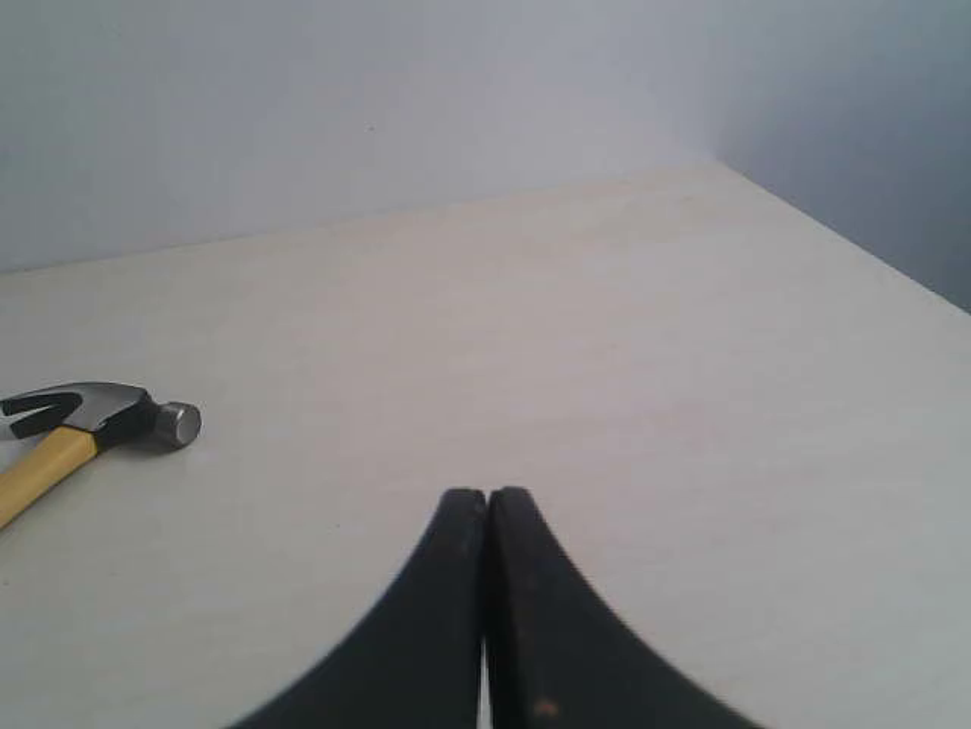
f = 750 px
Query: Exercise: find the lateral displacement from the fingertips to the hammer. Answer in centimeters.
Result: Maybe 21.7 cm to the left.
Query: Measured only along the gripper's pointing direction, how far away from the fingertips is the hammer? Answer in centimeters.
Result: 27.7 cm along the approach axis.
